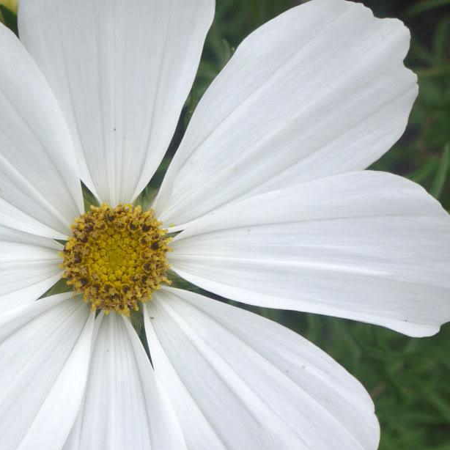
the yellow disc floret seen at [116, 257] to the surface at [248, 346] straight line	1.9 cm
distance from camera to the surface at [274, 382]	12.9 cm
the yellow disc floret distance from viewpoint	13.6 cm
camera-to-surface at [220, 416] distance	13.0 cm
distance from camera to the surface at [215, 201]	13.2 cm
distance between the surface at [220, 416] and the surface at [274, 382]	0.7 cm
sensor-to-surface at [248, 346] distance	13.1 cm
